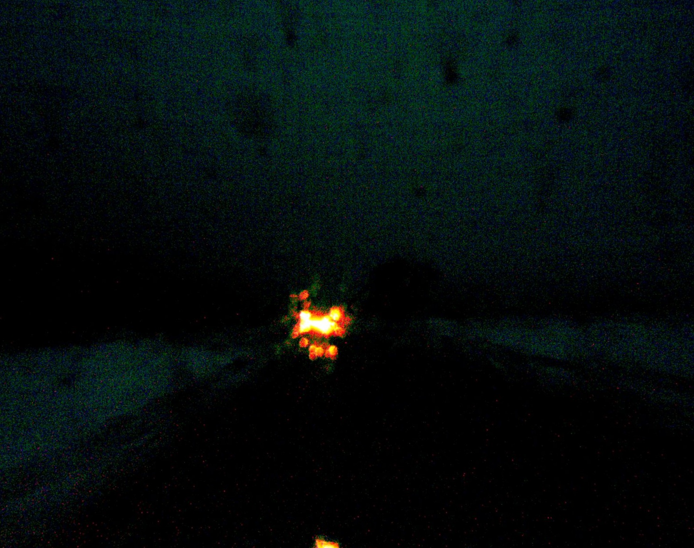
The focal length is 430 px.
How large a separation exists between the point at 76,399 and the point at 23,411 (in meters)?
1.70

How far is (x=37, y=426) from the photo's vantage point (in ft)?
27.9

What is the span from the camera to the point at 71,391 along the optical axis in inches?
513

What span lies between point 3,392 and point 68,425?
24.7 ft

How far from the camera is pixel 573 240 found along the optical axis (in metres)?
7.82

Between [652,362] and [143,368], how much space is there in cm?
2011

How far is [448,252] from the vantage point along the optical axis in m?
19.2

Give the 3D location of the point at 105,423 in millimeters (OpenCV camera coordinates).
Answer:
(-4844, 2994, 8049)

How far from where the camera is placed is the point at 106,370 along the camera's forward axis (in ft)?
63.2

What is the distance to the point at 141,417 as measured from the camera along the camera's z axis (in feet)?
27.0

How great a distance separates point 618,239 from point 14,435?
37.8 feet

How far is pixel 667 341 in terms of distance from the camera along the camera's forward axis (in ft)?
66.1

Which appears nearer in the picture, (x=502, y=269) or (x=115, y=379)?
(x=115, y=379)

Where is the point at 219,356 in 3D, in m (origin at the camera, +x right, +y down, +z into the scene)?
(-7.85, 5.13, 25.40)

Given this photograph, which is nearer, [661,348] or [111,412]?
[111,412]

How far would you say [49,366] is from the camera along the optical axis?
78.3 feet

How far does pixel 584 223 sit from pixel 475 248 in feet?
37.5

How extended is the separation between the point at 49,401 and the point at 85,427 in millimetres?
4757

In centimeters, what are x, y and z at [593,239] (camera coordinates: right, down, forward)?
(416, -53, 753)

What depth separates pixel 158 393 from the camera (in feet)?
39.4

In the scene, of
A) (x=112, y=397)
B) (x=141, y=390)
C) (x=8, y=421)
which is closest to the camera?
(x=8, y=421)

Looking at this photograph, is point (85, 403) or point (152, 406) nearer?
point (152, 406)

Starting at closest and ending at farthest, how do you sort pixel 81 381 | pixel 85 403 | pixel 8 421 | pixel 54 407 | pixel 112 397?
pixel 8 421 < pixel 54 407 < pixel 85 403 < pixel 112 397 < pixel 81 381
